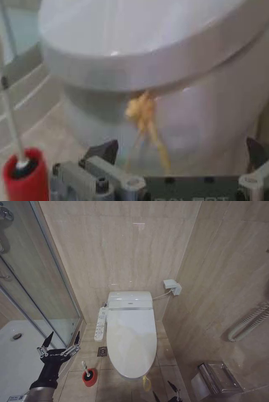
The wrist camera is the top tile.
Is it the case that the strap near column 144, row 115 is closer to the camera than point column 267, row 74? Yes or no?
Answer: Yes.
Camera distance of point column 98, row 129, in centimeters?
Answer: 33.3 cm.
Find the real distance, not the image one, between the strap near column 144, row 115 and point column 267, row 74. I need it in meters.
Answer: 0.212 m.
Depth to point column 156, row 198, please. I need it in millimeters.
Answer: 133 mm.
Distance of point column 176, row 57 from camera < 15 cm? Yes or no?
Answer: No.
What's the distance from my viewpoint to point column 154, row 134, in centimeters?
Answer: 30.2 cm.
